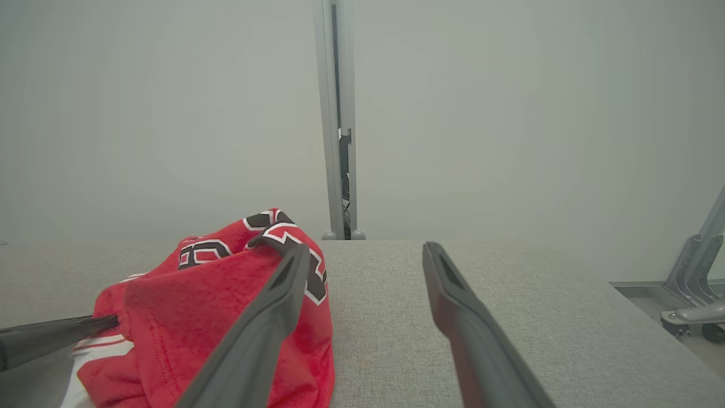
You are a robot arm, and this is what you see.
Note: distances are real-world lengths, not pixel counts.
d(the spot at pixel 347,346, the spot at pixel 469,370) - 18.2 centimetres.
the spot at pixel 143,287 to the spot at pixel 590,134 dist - 79.7 centimetres.
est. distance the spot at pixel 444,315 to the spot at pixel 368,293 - 22.4 centimetres.
